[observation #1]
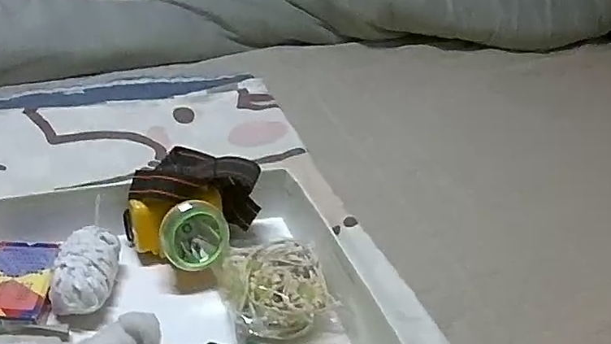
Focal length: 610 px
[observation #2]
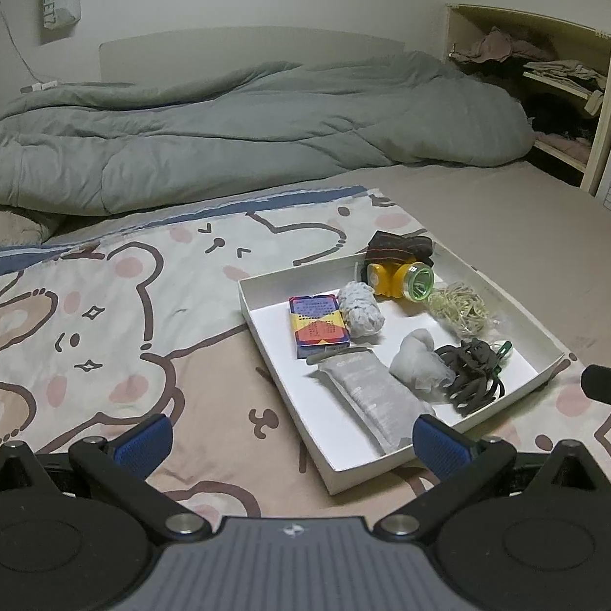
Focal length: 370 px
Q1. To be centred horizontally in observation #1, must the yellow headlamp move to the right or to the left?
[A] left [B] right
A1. [B]

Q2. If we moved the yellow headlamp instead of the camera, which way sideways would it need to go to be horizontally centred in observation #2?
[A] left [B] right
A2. [A]

